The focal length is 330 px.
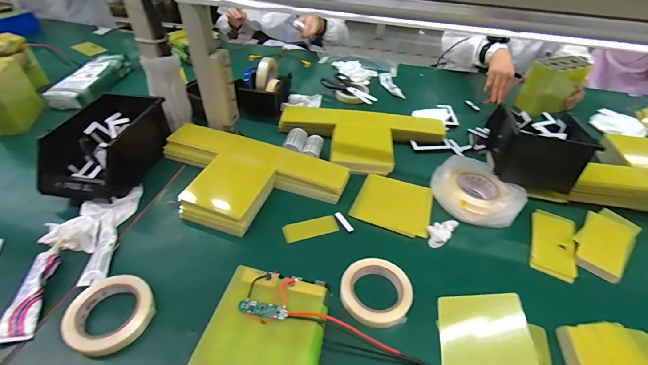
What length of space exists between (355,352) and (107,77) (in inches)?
40.59

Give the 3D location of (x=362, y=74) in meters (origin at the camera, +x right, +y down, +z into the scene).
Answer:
(0.128, -0.359, 1.087)

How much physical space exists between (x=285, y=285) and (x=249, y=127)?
0.493 m

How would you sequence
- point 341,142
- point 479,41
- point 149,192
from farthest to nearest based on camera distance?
point 479,41, point 341,142, point 149,192

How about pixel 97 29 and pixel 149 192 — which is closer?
pixel 149 192

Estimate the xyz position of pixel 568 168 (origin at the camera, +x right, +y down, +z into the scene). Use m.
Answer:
(0.485, -0.027, 0.648)

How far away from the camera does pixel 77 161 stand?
0.669m

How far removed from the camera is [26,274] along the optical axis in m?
0.493

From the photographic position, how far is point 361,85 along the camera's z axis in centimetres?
104.5

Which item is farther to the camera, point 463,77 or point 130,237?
point 463,77

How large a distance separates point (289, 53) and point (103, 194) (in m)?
0.861

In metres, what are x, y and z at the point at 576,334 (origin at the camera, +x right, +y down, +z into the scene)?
(0.369, 0.222, 0.478)

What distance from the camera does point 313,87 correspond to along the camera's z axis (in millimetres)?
1212

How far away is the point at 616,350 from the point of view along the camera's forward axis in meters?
0.458

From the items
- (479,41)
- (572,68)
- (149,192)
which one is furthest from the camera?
(479,41)

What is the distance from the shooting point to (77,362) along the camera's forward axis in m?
0.433

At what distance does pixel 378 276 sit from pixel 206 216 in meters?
0.330

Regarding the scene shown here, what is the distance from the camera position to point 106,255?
0.545 m

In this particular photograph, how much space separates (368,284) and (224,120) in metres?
0.508

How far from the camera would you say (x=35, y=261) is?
0.502 meters

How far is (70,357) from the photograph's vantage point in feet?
1.431

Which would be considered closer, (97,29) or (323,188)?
(323,188)

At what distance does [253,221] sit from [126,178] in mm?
275
